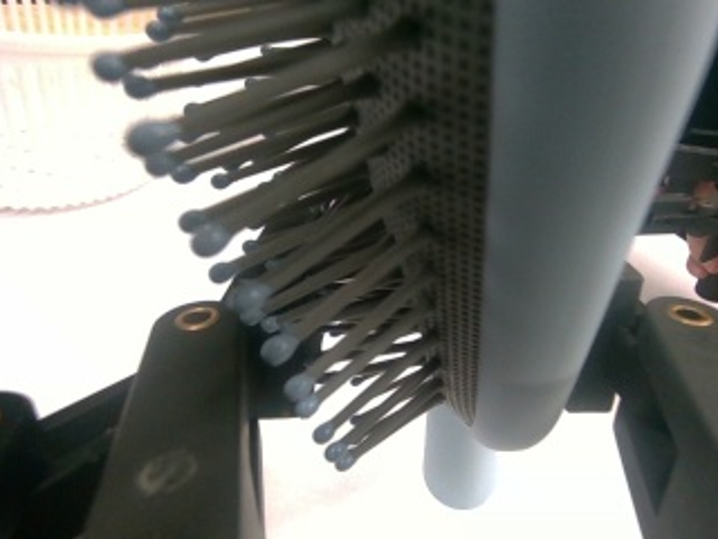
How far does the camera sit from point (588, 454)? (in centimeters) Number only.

25.7

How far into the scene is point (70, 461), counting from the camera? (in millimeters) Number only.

68

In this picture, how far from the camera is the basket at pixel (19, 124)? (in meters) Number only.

0.218

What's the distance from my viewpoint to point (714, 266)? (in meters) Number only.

0.322

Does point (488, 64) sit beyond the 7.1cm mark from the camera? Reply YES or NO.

NO.

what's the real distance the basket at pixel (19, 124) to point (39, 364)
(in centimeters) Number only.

10.4

